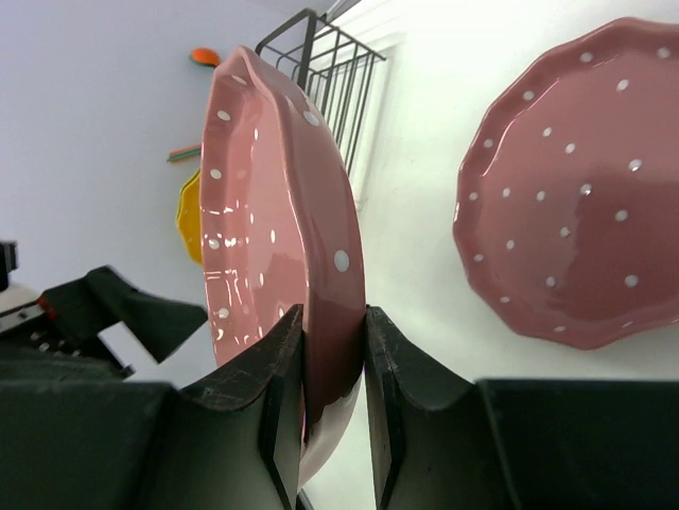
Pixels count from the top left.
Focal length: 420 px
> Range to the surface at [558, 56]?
About 27.6 centimeters.
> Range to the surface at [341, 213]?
About 13.3 centimeters.
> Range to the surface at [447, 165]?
About 39.0 centimeters.
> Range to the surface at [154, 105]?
About 69.0 centimeters.
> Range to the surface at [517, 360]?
About 29.9 centimeters.
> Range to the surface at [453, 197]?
About 37.8 centimeters.
